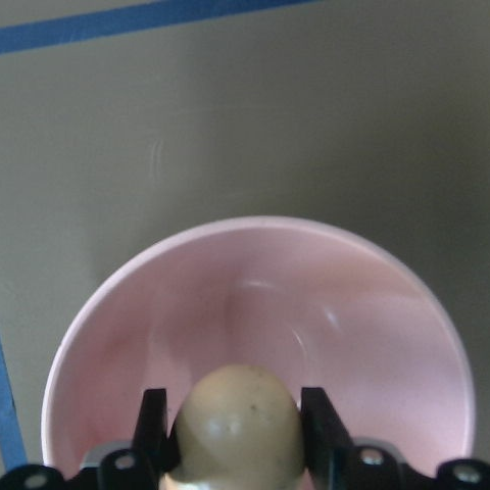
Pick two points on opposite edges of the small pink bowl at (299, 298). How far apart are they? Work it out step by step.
Actual span ≈ 12.2 cm
Edges: (61, 346), (461, 344)
Span in the image = √((461 − 61)² + (346 − 344)²) = 400 px
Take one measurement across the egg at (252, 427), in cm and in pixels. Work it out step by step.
Actual span ≈ 3.9 cm
Edges: (174, 427), (301, 427)
Span in the image = 301 − 174 = 127 px
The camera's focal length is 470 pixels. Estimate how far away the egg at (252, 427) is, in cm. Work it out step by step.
Distance from the camera = focal length × actual span ÷ span in the image = 470 × 3.9 ÷ 127 = 14.4 cm
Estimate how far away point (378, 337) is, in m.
0.171
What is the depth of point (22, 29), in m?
0.182
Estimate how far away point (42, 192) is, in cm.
18.9
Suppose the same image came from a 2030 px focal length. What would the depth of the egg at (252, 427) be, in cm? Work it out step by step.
Distance from the camera = focal length × actual span ÷ span in the image = 2030 × 3.9 ÷ 127 = 62.3 cm
